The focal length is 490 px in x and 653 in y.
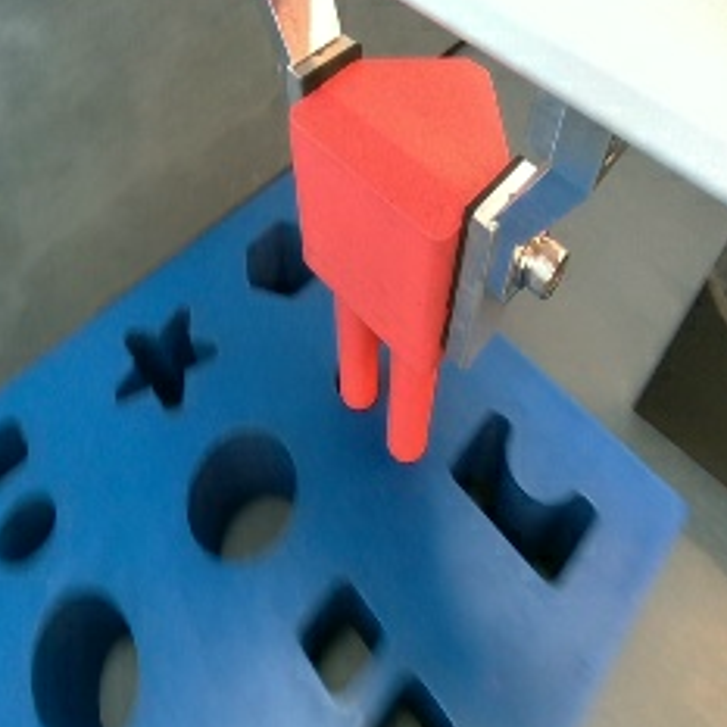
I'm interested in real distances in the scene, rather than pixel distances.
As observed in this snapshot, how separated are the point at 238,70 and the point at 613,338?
27.1cm

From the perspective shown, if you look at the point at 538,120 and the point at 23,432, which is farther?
the point at 23,432

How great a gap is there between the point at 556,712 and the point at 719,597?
0.380 ft

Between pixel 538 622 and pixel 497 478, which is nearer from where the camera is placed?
pixel 538 622

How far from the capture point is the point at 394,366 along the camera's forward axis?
0.162m

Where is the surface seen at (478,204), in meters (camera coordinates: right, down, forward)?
(0.027, -0.028, 0.113)

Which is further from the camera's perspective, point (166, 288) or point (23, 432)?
point (166, 288)

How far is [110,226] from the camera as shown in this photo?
0.952 feet

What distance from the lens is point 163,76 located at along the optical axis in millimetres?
303

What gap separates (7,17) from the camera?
261mm

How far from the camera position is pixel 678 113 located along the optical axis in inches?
2.45

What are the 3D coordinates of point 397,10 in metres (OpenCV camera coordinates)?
(0.028, -0.213, 0.390)

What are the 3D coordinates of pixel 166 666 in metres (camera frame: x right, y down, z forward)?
(-0.065, 0.075, 0.161)

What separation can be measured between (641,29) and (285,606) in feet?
0.513

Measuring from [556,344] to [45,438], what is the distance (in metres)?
0.259

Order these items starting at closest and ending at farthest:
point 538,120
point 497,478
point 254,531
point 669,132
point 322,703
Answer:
point 669,132, point 538,120, point 322,703, point 497,478, point 254,531

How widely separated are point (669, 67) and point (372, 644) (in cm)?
17.1

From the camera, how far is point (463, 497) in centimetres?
18.6

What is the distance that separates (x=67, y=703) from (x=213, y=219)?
0.722 feet

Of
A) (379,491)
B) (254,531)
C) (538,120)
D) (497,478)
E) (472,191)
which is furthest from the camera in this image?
(254,531)

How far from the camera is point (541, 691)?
155 millimetres

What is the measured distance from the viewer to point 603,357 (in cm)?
27.7

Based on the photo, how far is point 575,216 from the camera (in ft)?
1.085
